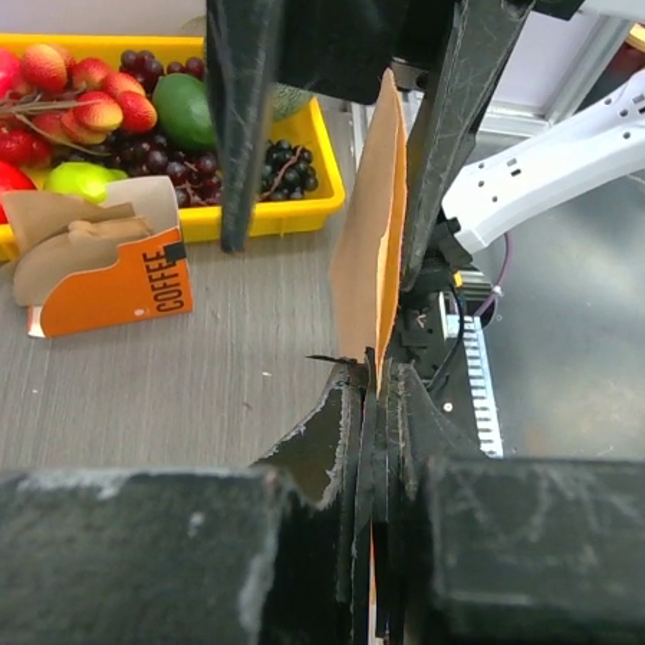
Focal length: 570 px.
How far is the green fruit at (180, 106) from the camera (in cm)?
54.0
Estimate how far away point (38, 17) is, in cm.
61.2
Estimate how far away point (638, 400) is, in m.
0.617
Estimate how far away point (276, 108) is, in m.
0.564
